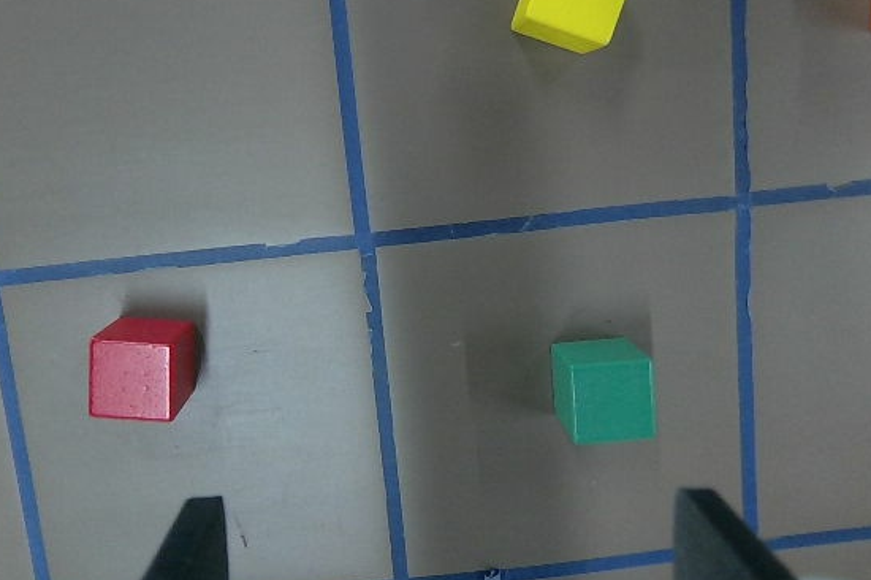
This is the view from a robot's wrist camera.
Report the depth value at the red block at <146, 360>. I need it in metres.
roughly 0.420 m
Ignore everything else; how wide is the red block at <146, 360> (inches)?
roughly 2.5 in
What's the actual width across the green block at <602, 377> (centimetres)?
roughly 5.9 cm
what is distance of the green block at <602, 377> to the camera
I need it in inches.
roughly 16.9 in
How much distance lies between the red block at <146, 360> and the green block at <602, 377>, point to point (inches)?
roughly 10.4 in
